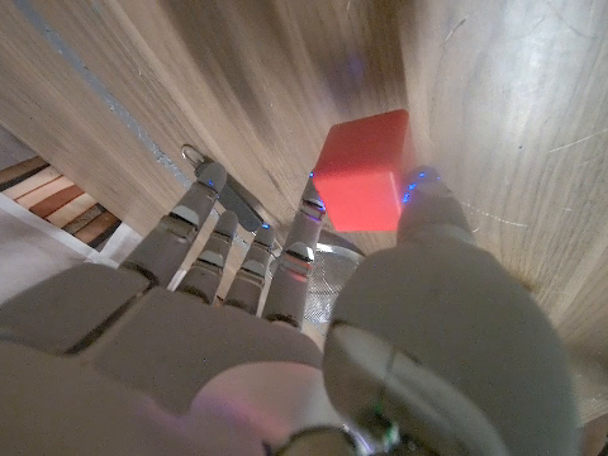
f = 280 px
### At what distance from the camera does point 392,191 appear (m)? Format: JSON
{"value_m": 0.128}

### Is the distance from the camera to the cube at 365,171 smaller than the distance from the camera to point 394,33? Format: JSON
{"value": true}

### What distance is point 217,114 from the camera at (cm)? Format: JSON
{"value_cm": 22.9}

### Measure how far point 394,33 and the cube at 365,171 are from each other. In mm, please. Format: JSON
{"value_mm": 78}

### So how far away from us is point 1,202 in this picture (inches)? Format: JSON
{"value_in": 13.7}

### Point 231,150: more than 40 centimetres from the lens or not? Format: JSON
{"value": false}

